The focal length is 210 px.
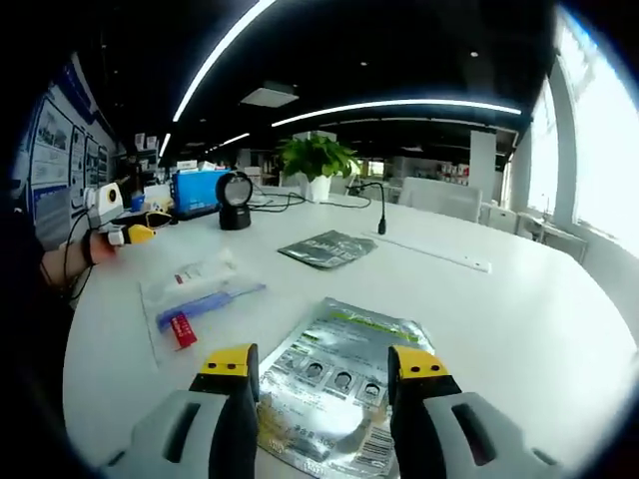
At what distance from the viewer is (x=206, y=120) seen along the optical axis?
13.805ft

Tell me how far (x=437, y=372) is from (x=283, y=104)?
491.9 cm

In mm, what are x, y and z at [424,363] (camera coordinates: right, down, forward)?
(42, 53, 79)

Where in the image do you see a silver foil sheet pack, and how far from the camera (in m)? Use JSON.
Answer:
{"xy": [339, 374], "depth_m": 0.128}

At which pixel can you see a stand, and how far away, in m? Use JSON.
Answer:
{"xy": [236, 190], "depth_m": 0.441}

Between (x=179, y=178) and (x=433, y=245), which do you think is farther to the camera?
(x=179, y=178)

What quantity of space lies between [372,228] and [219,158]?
6459 mm

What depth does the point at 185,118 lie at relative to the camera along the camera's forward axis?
148.96 inches

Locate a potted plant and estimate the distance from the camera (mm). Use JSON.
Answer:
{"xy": [318, 160], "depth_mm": 834}

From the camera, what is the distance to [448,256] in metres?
0.370

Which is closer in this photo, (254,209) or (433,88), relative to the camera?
(254,209)

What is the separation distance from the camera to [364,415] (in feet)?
0.316

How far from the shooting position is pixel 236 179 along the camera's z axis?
0.438 m

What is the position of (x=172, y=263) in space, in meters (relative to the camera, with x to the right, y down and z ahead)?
(-0.262, 0.029, 0.273)

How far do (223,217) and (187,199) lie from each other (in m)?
0.333

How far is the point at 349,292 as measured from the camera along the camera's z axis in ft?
0.805

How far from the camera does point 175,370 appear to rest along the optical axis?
103 mm

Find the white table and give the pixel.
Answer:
(519,319)

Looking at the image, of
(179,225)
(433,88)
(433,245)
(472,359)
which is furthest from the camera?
(433,88)

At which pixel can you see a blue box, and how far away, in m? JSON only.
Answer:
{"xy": [200, 190], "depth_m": 0.651}

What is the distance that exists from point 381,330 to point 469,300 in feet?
0.478

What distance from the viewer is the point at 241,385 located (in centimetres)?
6.4

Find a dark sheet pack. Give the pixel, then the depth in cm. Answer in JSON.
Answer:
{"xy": [327, 248], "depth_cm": 36.3}
